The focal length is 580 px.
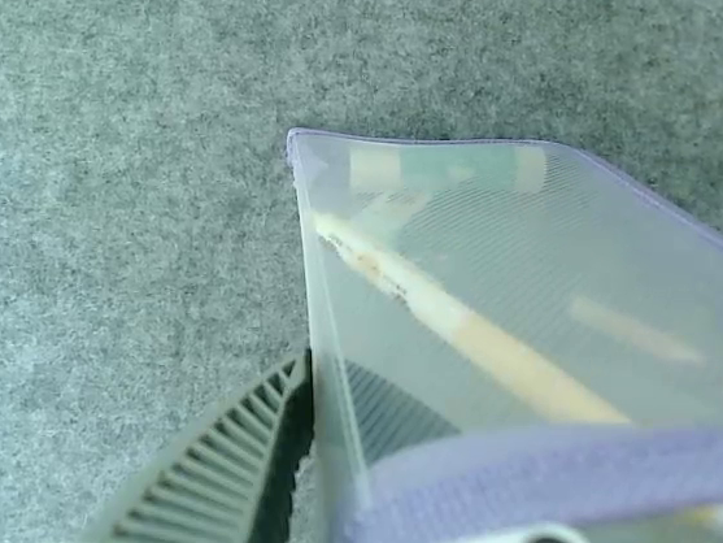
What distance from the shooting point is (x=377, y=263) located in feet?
0.67

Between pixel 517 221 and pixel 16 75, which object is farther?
pixel 16 75

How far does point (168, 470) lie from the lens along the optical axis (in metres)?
0.09

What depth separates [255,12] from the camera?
258 mm

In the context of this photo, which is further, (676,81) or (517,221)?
(676,81)

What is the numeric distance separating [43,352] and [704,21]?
1.095ft

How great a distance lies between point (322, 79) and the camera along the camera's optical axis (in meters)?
0.26

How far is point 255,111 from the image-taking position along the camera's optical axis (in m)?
0.26

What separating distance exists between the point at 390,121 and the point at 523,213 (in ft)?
0.25

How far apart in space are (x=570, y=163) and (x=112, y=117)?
0.20 m

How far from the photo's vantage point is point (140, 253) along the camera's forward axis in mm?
262

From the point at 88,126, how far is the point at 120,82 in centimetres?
2.4

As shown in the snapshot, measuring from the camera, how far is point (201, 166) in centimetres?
26.1

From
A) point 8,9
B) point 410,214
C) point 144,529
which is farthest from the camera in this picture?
point 8,9

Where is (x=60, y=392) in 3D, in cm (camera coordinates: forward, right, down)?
(26.4, -13.5, 5.5)

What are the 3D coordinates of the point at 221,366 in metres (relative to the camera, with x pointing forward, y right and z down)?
(0.267, -0.064, 0.043)

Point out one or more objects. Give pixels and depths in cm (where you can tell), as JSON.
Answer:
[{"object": "pale pencil", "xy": [466, 325]}, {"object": "pouch", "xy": [518, 300], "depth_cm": 19.7}]

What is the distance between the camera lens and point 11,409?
0.26 m
